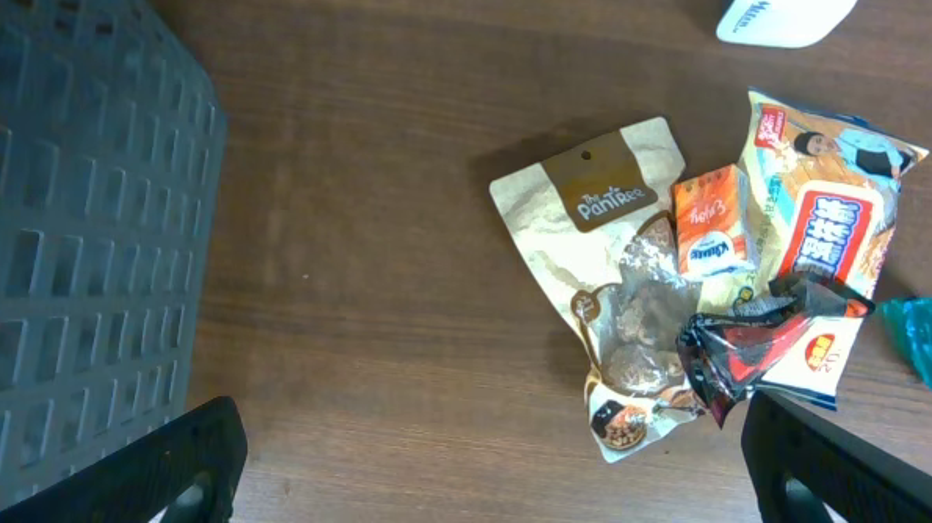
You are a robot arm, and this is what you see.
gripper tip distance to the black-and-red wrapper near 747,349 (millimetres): 303
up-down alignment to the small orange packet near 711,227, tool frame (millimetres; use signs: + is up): -75
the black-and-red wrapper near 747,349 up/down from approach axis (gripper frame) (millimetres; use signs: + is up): -144
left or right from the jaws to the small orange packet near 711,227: right
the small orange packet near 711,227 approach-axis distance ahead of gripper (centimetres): 25.3
